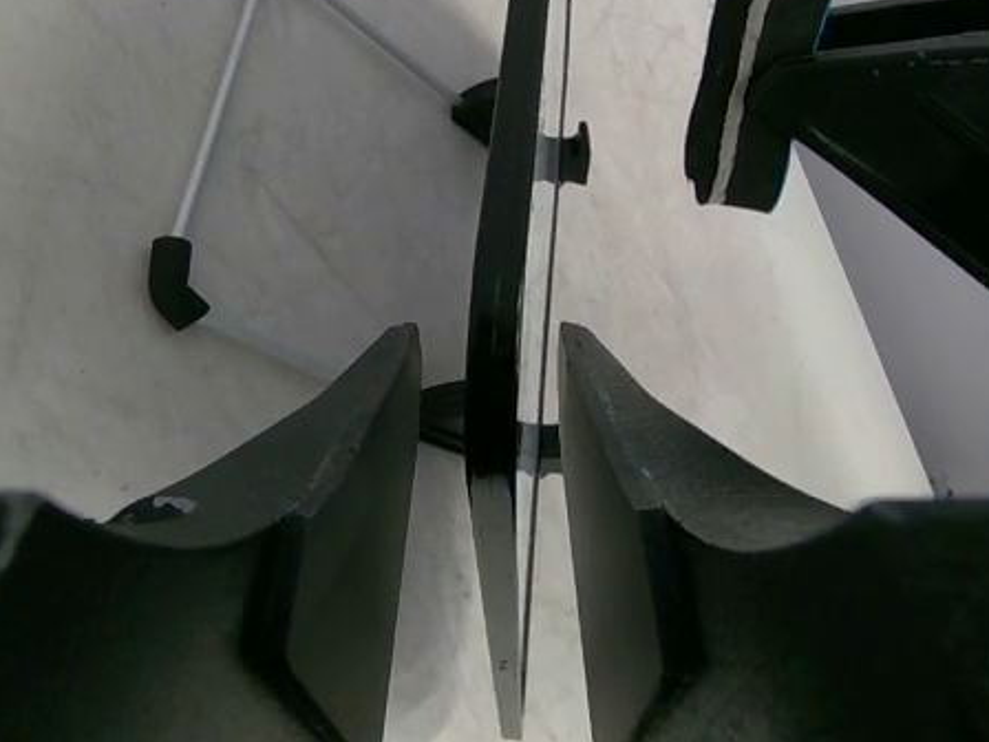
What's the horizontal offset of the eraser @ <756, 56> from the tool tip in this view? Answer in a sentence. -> The lateral shift required before the jaws line up with the eraser @ <756, 56> is 0.061 m right.
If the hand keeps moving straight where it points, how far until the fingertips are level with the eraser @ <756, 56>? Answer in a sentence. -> Along where the gripper points, the separation between its tips and the eraser @ <756, 56> is 0.078 m.
